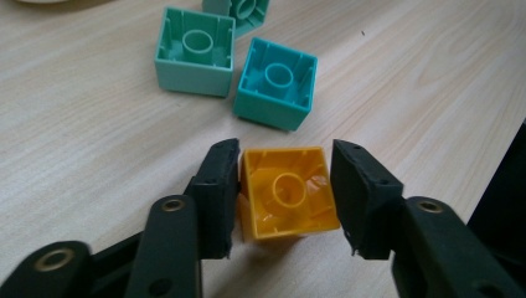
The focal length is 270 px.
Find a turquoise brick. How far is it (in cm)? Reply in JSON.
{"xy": [273, 102], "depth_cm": 11.1}
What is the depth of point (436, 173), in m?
0.14
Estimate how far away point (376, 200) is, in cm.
6.2
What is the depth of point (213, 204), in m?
0.07
